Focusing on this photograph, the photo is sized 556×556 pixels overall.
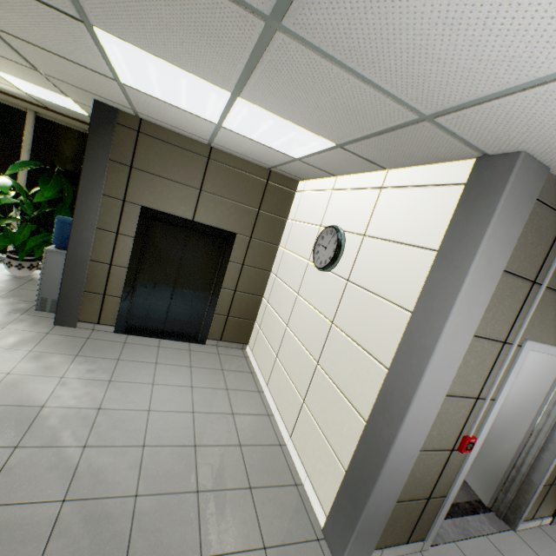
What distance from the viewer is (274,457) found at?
310 centimetres

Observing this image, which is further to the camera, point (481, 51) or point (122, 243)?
point (122, 243)

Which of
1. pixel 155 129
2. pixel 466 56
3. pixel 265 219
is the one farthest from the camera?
pixel 265 219

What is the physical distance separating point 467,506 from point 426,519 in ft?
4.25

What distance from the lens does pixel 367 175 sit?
310 centimetres

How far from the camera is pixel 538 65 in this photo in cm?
105

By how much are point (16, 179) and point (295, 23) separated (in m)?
7.35

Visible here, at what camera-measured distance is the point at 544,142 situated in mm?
1512

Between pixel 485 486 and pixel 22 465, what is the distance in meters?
4.90

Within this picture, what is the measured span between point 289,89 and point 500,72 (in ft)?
3.77

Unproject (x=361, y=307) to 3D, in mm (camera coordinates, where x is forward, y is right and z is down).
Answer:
(2691, 812, 282)

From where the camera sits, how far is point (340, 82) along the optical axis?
156cm

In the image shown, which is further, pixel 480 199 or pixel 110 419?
pixel 110 419

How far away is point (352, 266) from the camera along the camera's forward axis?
2973 millimetres

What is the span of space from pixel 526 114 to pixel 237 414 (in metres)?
3.81

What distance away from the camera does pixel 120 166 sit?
3992 mm

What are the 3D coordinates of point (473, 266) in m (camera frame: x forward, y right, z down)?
(1.79, 1.26, -0.08)

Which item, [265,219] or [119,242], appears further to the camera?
[265,219]

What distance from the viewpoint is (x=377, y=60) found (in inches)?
51.0

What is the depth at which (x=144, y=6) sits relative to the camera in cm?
144

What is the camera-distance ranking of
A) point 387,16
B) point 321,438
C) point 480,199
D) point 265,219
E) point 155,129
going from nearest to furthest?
point 387,16 < point 480,199 < point 321,438 < point 155,129 < point 265,219

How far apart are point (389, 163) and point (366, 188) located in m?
0.48

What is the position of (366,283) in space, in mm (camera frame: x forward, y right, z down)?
(2711, 860, 55)
